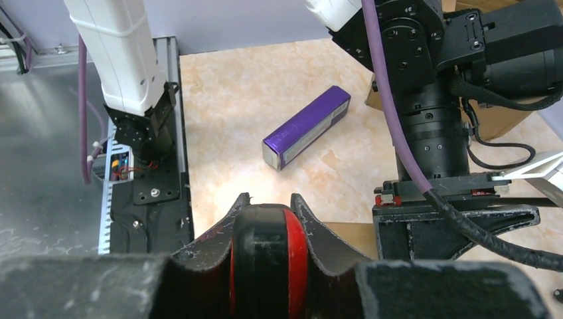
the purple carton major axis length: 19.2 cm
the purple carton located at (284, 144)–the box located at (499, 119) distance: 36.0 cm
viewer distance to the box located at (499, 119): 47.0 cm
